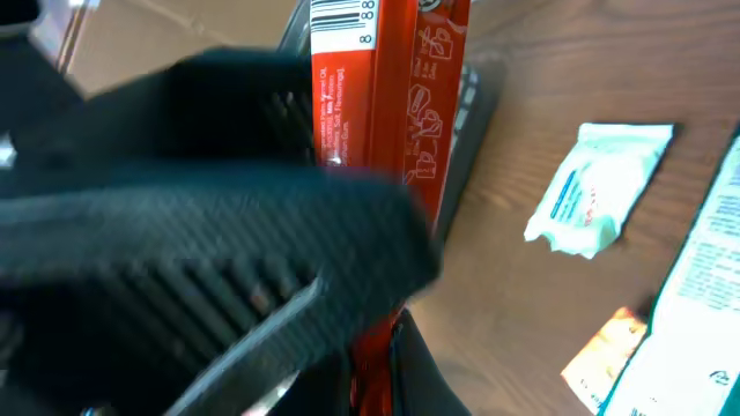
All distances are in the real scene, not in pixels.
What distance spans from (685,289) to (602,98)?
0.711 ft

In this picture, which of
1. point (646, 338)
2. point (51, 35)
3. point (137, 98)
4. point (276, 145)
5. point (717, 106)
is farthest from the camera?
point (51, 35)

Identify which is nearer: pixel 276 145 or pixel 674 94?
pixel 276 145

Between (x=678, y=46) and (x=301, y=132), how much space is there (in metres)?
0.382

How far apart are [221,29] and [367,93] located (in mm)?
795

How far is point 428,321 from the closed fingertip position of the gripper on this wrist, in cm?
43.2

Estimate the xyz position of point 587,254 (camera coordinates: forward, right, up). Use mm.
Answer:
(309, 184, -40)

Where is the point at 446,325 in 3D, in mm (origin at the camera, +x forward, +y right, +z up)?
(471, 101, -150)

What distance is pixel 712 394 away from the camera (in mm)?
217

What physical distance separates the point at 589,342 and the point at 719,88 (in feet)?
0.742

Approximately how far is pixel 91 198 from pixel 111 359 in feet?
0.112

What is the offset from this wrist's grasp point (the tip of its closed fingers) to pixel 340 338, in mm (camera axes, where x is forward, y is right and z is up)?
(-41, -4, 16)

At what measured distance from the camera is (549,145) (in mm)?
417

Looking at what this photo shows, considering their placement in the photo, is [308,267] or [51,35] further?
[51,35]

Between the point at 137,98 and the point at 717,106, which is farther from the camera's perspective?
the point at 717,106

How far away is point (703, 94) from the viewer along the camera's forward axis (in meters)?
0.299

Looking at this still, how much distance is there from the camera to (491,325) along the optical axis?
410 mm

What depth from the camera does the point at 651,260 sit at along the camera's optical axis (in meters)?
0.293

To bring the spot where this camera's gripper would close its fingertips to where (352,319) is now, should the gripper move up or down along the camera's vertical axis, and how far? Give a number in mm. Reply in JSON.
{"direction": "up", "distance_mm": 19}

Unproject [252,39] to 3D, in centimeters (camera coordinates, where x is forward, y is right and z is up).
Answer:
(75.6, -23.1, 33.7)

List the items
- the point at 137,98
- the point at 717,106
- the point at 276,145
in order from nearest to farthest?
the point at 137,98, the point at 276,145, the point at 717,106

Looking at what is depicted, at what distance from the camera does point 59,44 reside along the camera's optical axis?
0.654 meters

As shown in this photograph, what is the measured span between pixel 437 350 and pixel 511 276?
0.140 m

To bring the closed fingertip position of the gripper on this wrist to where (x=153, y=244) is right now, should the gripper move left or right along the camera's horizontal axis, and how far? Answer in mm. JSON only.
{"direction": "left", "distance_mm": 27}

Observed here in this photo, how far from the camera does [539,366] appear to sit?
34.6 centimetres

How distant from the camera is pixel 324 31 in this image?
0.227 ft

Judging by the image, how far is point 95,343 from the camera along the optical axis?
0.203 feet
